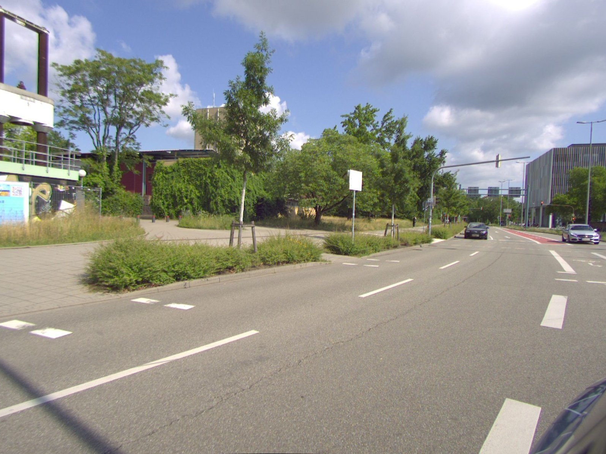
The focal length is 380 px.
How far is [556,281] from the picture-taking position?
10.00m

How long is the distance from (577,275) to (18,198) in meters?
18.4

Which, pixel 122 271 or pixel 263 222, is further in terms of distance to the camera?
pixel 263 222

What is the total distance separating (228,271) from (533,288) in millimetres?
7095

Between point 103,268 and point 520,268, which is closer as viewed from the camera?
point 103,268

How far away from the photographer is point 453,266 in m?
12.7

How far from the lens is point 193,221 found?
24.0 metres

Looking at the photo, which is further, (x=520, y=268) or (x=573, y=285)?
(x=520, y=268)

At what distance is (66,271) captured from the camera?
26.5 feet

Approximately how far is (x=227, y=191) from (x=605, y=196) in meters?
77.8

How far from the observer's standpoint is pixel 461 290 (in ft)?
27.0

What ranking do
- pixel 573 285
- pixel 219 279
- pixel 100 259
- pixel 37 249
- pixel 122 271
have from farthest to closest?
1. pixel 37 249
2. pixel 573 285
3. pixel 219 279
4. pixel 100 259
5. pixel 122 271

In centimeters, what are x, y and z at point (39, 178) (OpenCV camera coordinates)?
(-1088, -192, 1470)

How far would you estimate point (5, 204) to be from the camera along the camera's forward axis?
1260 centimetres

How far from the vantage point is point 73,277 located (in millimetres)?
7572

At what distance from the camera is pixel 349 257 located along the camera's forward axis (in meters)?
14.5

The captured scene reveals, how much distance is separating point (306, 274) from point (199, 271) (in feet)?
9.60

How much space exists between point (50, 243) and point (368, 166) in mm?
23297

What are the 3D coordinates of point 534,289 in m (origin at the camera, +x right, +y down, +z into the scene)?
(5.06, 1.31, 8.69)

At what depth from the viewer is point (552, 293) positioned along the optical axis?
27.0ft

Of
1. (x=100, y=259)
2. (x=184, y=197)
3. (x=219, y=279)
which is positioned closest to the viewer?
(x=100, y=259)

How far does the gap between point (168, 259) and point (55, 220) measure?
8.20 meters

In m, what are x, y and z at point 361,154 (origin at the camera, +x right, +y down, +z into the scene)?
(4.58, -5.52, 30.08)
